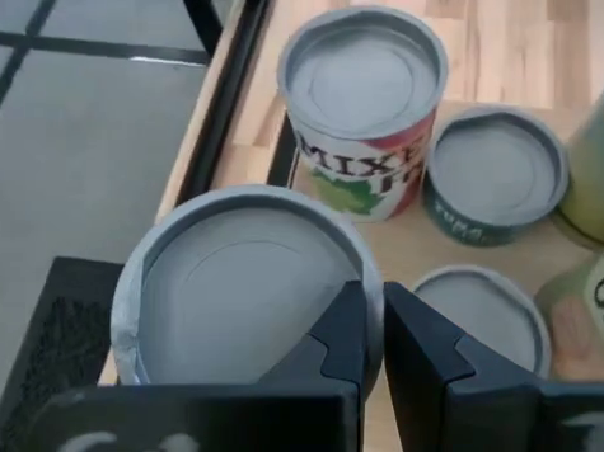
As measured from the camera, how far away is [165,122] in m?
1.43

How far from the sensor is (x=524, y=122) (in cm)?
19.2

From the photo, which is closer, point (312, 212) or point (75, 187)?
point (312, 212)

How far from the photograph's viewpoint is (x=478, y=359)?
6.2cm

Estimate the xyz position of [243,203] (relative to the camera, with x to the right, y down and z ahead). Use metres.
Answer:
(-0.017, -0.006, 0.121)

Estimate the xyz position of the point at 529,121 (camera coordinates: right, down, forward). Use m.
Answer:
(0.110, -0.051, 0.191)

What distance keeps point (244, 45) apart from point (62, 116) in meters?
1.33

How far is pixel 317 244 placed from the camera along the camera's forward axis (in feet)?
0.38

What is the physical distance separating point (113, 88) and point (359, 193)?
1.59 m

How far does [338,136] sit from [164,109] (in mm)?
1440

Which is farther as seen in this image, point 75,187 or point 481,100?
point 75,187

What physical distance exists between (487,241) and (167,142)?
53.12 inches

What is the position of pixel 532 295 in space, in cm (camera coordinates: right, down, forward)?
(11.1, 3.3, 18.9)

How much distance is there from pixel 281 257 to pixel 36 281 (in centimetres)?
141.6

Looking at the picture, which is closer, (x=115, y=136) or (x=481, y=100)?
(x=481, y=100)

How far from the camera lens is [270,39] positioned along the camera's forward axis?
18.21 inches

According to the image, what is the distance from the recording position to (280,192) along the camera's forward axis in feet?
0.39

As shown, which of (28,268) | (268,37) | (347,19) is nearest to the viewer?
(347,19)

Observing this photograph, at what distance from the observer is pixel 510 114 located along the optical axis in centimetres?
19.5

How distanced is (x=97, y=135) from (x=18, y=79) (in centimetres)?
47.1

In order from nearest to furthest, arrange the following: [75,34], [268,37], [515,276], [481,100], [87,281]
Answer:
[515,276]
[481,100]
[268,37]
[87,281]
[75,34]

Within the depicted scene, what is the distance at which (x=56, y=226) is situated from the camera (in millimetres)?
1349

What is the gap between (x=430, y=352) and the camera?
66 mm
